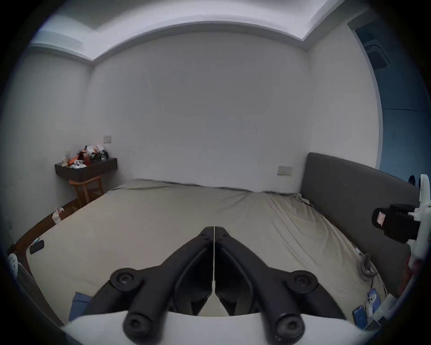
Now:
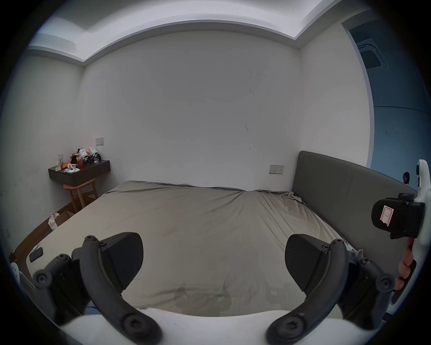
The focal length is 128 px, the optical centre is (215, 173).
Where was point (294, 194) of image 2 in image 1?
[302, 196]
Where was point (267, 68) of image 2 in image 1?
[276, 68]
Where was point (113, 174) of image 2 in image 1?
[120, 172]
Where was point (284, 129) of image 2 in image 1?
[292, 130]
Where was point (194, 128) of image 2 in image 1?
[202, 128]
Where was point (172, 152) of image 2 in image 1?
[180, 151]
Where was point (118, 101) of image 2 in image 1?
[127, 100]
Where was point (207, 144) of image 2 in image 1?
[215, 143]
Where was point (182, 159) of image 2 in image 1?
[190, 158]
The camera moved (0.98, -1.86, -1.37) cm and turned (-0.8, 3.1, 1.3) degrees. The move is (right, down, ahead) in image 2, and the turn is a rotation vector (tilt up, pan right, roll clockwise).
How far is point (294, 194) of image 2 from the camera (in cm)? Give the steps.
In image 1: (302, 196)
Lens distortion: too large to triangulate
Depth ≈ 127.0 cm
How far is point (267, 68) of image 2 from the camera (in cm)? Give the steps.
In image 1: (276, 68)
Lens distortion: too large to triangulate
Depth ≈ 99.9 cm
